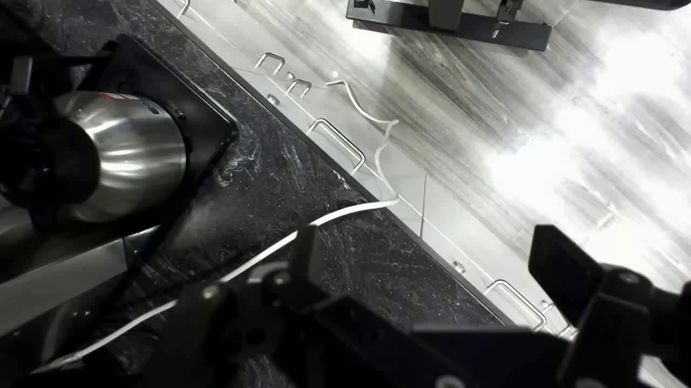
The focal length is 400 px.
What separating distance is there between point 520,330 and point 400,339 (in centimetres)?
3.2

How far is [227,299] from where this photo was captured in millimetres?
105

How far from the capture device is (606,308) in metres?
0.094

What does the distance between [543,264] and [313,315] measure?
0.329 feet

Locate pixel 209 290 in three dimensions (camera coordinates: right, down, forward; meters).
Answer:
(-0.037, 0.026, 0.106)

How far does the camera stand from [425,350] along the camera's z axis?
7.8 cm

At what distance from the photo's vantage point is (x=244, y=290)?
118 mm

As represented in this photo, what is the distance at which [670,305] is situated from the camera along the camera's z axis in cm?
11.2

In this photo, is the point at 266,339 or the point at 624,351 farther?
the point at 266,339

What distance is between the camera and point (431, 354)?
0.077 meters

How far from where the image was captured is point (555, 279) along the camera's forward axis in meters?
0.142

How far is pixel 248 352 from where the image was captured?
4.52 inches

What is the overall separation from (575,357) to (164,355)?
0.275ft

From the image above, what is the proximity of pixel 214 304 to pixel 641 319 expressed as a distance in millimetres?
102

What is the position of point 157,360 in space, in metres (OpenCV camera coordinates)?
(-0.041, 0.035, 0.084)

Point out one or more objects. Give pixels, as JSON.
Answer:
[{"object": "white cable", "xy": [346, 210]}, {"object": "steel carafe", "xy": [134, 156]}, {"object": "dark counter", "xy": [280, 177]}]

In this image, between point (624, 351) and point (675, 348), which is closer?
point (624, 351)
